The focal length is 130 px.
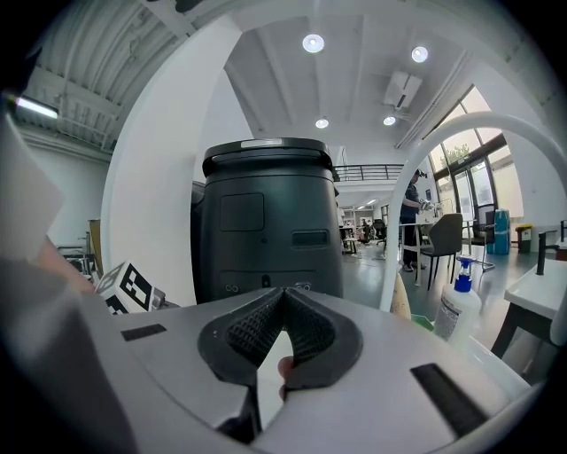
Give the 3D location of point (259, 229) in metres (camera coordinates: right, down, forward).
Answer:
(-0.080, 0.017, 0.414)

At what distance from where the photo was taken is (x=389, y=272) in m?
0.14

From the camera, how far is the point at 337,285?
43.2 centimetres

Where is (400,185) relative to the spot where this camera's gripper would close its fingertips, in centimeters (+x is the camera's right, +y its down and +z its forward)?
(13.6, -9.6, 1.3)

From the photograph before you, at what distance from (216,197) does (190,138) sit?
235mm

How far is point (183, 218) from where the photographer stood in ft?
1.19

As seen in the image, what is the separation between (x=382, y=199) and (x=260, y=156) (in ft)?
22.75

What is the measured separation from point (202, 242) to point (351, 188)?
5830mm

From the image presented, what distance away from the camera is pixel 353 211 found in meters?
5.96

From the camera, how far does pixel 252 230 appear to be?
41.4cm

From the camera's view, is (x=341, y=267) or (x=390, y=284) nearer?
(x=390, y=284)

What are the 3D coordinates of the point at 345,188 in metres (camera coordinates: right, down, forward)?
(2.540, -1.473, 5.190)

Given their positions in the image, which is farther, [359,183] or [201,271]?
[359,183]

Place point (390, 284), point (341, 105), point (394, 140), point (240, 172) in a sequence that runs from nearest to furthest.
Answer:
point (390, 284) → point (240, 172) → point (341, 105) → point (394, 140)

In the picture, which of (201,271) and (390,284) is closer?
(390,284)

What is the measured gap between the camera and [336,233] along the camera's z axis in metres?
0.45

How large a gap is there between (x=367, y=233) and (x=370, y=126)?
15.186ft

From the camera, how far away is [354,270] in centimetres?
233.0

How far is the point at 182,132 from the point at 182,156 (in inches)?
3.42

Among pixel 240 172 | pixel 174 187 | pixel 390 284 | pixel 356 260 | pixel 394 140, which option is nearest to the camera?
pixel 390 284

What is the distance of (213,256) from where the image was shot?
43.0 cm

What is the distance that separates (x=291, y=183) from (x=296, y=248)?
213 mm

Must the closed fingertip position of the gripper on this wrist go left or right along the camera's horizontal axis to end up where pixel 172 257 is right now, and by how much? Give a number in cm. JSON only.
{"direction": "left", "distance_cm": 31.7}

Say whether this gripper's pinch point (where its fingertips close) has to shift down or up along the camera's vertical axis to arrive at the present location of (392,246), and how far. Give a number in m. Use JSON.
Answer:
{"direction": "up", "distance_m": 0.025}

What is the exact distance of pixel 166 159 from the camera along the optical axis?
293mm

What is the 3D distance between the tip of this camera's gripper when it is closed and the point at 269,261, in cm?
31.0

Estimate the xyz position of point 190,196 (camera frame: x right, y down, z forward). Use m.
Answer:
(-0.316, -0.092, 0.388)
